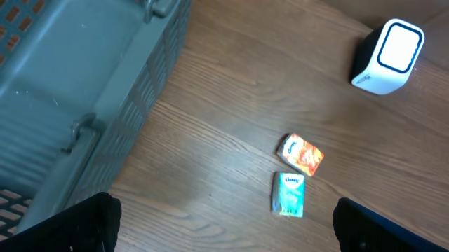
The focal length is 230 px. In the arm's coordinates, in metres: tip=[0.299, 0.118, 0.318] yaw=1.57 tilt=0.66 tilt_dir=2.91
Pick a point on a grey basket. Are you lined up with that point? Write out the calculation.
Grey basket: at (89, 50)
Where the gripper would land if lowered vertically: (192, 176)
Gap right in the image: about -0.188 m
Gap up in the image: about 0.215 m
Image right, in the arm's axes = (cos(yaw), sin(yaw)) = (cos(1.57), sin(1.57)) = (0.001, 1.000)
Image up, in the arm's axes = (-sin(yaw), cos(yaw)) = (-1.000, 0.001)
Move = gap right * image right + gap up * image up = -0.188 * (0.001, 1.000) + 0.215 * (-1.000, 0.001) = (-0.215, -0.188) m
Target = tip + move = (0.299, 0.118) + (-0.215, -0.188) = (0.084, -0.070) m
Length of the move = sqrt((-0.215)^2 + (-0.188)^2) = 0.286 m
Lined up (within 0.02 m)? 0.286 >= 0.02, so no
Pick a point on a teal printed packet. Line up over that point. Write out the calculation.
Teal printed packet: at (289, 182)
Where the gripper would land if lowered vertically: (192, 176)
Gap right in the image: about 0.172 m
Gap up in the image: about -0.008 m
Image right, in the arm's axes = (cos(yaw), sin(yaw)) = (cos(1.57), sin(1.57)) = (0.001, 1.000)
Image up, in the arm's axes = (-sin(yaw), cos(yaw)) = (-1.000, 0.001)
Move = gap right * image right + gap up * image up = 0.172 * (0.001, 1.000) + (-0.008) * (-1.000, 0.001) = (0.008, 0.172) m
Target = tip + move = (0.299, 0.118) + (0.008, 0.172) = (0.307, 0.290) m
Length of the move = sqrt(0.008^2 + 0.172^2) = 0.172 m
Lined up already (within 0.02 m)? 0.172 >= 0.02, so no
